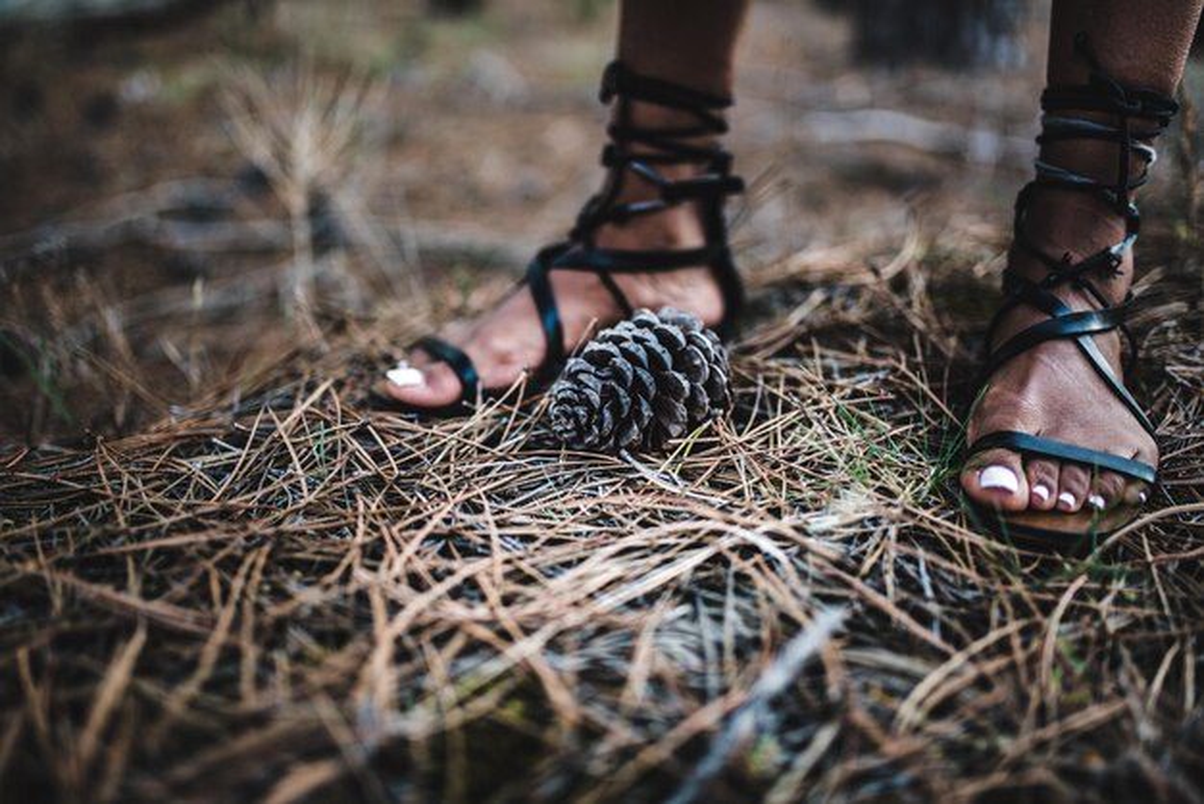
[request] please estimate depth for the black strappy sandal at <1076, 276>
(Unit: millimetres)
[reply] about 432 mm
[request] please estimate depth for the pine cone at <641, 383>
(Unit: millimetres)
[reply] about 416 mm
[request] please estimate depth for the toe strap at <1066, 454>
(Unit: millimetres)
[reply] about 389 mm
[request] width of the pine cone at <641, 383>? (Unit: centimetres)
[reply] about 6.4 cm
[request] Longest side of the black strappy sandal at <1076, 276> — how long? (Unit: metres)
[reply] about 0.248 m
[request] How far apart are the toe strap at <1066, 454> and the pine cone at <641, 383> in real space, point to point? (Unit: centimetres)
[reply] about 19.6 cm
